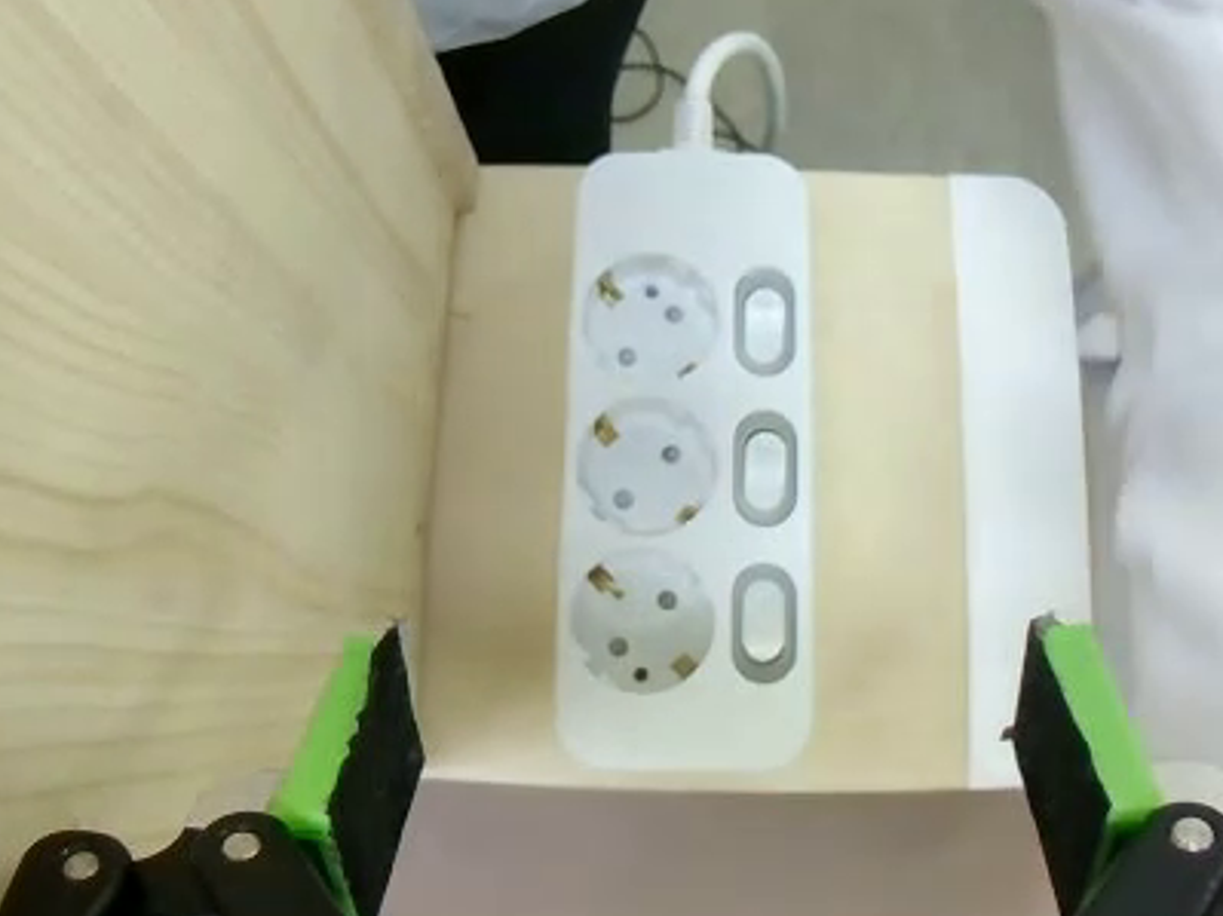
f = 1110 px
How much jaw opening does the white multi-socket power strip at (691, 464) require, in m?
0.067
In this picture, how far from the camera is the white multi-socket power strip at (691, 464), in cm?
30.1
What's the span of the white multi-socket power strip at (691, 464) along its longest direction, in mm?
174
